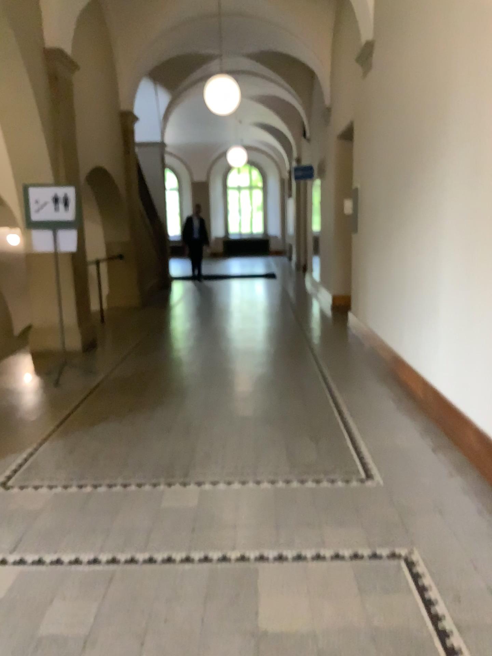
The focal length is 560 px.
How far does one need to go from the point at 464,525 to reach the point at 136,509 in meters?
1.65

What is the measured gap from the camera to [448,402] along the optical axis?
3.70 m

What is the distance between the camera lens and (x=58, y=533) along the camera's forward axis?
2.70 metres

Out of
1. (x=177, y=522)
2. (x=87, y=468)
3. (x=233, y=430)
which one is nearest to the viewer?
(x=177, y=522)

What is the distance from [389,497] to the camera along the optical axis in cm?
303

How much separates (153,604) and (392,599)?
0.93 metres

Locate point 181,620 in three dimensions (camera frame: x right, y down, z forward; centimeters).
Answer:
(-23, 112, 208)

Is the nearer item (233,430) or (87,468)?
(87,468)

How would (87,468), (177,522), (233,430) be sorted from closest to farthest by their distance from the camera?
1. (177,522)
2. (87,468)
3. (233,430)

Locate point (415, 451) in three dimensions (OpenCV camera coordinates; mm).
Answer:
(1114, 852, 3645)

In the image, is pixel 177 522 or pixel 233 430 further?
pixel 233 430

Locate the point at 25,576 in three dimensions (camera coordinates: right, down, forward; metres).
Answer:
(-0.93, 1.08, 2.35)

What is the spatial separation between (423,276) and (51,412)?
3097mm

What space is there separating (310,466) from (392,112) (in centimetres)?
328

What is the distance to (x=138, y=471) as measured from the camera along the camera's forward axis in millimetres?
3373

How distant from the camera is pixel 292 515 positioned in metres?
2.83

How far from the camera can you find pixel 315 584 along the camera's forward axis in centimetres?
228

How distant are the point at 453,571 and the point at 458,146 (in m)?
2.44

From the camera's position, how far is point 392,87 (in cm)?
496

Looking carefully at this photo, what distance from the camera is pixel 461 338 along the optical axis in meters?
3.52

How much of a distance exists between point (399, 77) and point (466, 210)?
195 cm

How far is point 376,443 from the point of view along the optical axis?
149 inches
